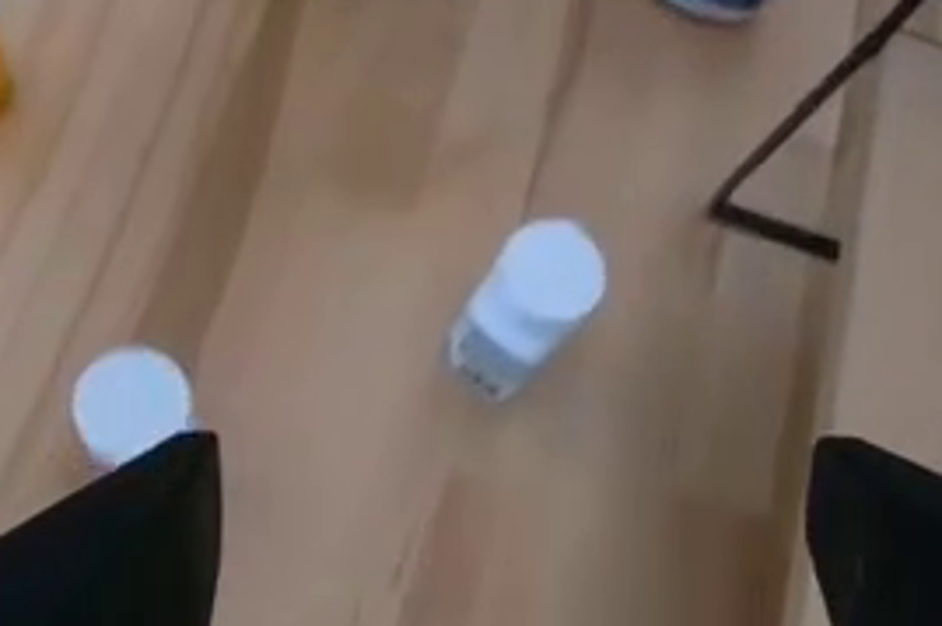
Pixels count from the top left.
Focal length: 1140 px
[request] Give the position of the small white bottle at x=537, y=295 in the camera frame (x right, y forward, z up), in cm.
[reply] (3.8, 40.5, 0.2)
